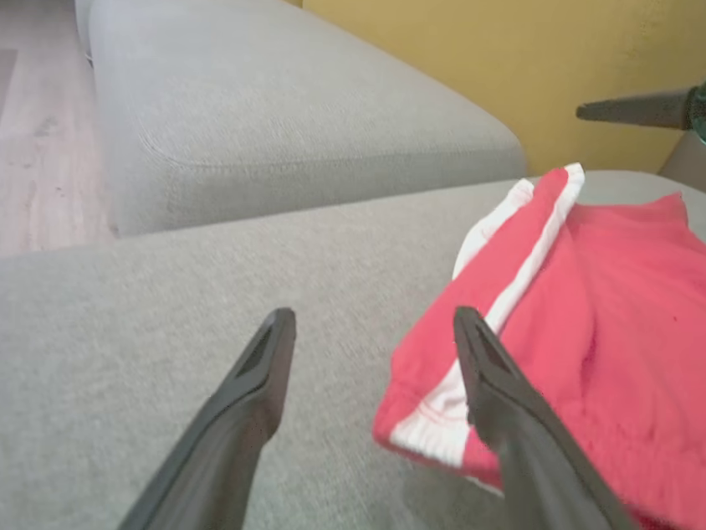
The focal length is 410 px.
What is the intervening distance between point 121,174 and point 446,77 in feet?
2.059

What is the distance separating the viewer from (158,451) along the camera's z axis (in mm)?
138

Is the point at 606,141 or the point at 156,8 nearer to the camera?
the point at 606,141

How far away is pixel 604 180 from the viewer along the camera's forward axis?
0.477m

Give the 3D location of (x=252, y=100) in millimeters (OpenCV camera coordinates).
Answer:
(-118, -194, 498)

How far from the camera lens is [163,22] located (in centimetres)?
74.8

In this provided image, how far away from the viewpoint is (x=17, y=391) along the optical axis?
5.97 inches

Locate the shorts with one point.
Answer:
(631, 346)

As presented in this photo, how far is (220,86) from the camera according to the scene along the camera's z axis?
0.521m

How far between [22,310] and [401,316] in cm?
17.6

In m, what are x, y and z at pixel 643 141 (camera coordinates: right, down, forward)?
(0.491, -0.209, 0.669)

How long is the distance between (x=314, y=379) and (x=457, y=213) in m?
0.198

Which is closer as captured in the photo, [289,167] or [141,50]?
[289,167]

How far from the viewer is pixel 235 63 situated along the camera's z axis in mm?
595

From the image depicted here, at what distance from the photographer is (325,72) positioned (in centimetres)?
63.2

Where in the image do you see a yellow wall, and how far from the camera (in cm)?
[505,44], 69.8 cm

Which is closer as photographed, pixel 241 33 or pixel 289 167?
pixel 289 167

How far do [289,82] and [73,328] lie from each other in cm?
46.9

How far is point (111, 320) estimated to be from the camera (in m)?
0.186
